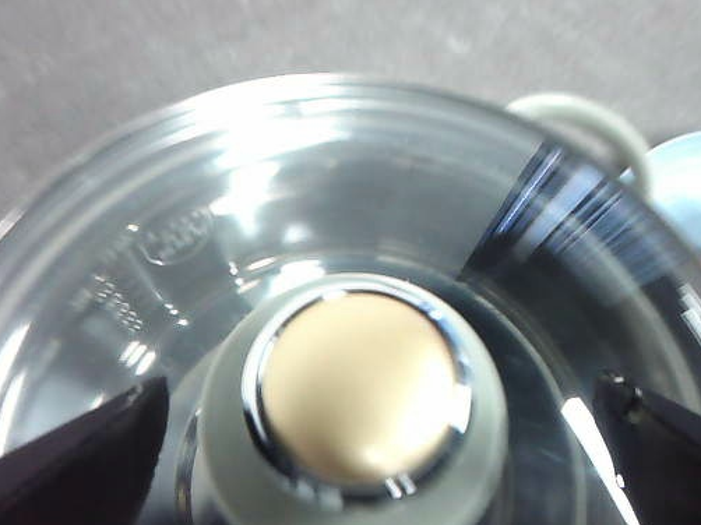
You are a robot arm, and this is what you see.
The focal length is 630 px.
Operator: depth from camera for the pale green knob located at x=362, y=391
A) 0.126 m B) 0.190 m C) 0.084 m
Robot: A
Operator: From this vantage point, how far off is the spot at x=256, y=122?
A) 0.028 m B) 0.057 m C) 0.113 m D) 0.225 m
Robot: D
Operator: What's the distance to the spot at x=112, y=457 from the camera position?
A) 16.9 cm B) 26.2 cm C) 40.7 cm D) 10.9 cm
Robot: D
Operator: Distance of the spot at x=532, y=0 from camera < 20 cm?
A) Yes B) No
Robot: B
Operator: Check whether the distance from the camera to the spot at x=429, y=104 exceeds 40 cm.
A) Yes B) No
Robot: B
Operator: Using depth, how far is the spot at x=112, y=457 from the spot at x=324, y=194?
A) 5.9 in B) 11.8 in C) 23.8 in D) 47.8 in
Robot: A
